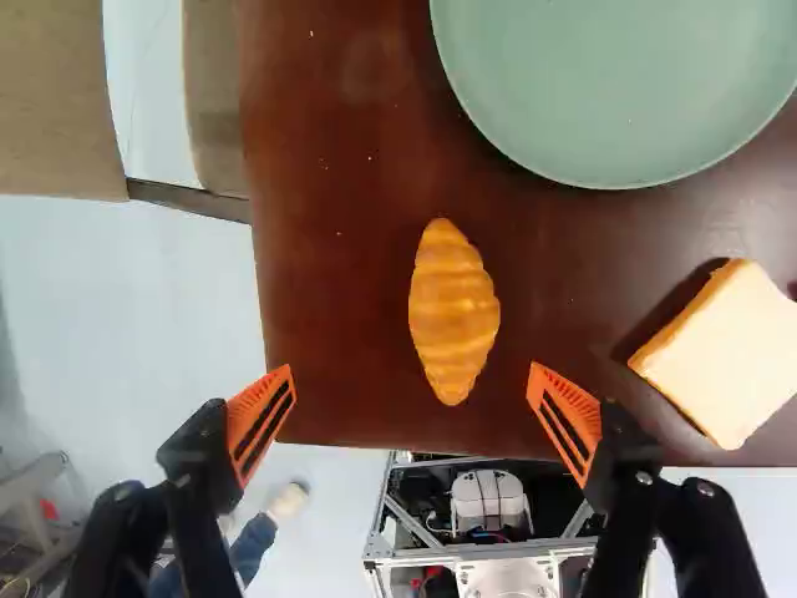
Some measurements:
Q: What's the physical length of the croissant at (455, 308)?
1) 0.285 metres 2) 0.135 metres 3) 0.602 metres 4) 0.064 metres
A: 2) 0.135 metres
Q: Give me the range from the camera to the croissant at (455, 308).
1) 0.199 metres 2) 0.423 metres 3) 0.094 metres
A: 1) 0.199 metres
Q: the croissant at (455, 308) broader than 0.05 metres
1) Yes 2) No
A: 1) Yes
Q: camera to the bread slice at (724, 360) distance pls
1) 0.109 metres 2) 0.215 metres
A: 2) 0.215 metres
